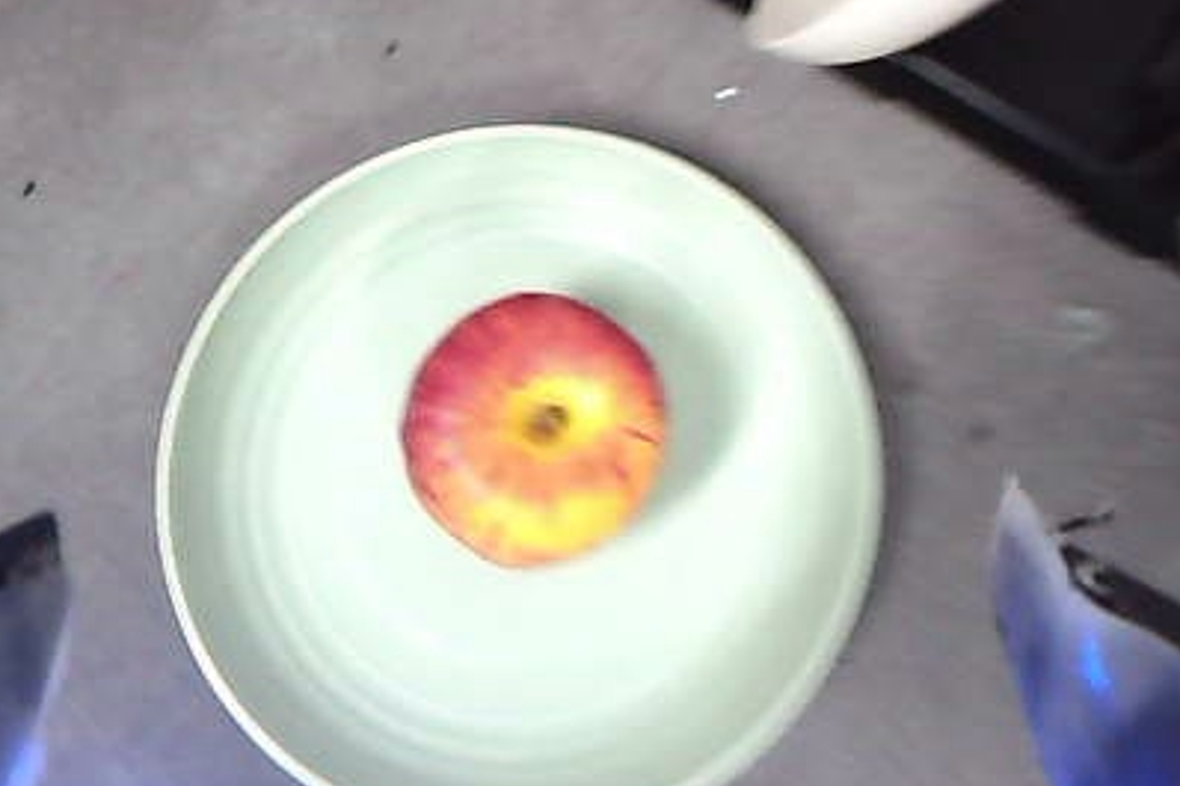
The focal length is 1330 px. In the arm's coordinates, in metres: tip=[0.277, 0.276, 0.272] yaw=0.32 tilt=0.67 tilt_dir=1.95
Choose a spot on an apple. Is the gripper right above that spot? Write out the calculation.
Apple: at (538, 404)
Where the gripper would land: (576, 648)
Error right in the picture ~ -0.009 m
Error up in the picture ~ 0.057 m
Picture right, in the arm's axes = (cos(yaw), sin(yaw)) = (cos(0.32), sin(0.32)) = (0.949, 0.315)
Picture up, in the arm's axes = (-sin(yaw), cos(yaw)) = (-0.315, 0.949)
Move = error right * picture right + error up * picture up = -0.009 * (0.949, 0.315) + 0.057 * (-0.315, 0.949) = (-0.026, 0.051) m
Target = tip + move = (0.277, 0.276) + (-0.026, 0.051) = (0.251, 0.327) m
Distance to move = sqrt((-0.026)**2 + 0.051**2) = 0.057 m
Lined up (within 0.02 m)? 0.057 >= 0.02, so no
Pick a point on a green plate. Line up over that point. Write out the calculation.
Green plate: at (466, 701)
Where the gripper would land: (576, 648)
Error right in the picture ~ -0.031 m
Error up in the picture ~ -0.014 m
Picture right, in the arm's axes = (cos(yaw), sin(yaw)) = (cos(0.32), sin(0.32)) = (0.949, 0.315)
Picture up, in the arm's axes = (-sin(yaw), cos(yaw)) = (-0.315, 0.949)
Move = error right * picture right + error up * picture up = -0.031 * (0.949, 0.315) + (-0.014) * (-0.315, 0.949) = (-0.025, -0.023) m
Target = tip + move = (0.277, 0.276) + (-0.025, -0.023) = (0.252, 0.253) m
Distance to move = sqrt((-0.025)**2 + (-0.023)**2) = 0.034 m
Lined up to begin with (within 0.02 m)? 0.034 >= 0.02, so no
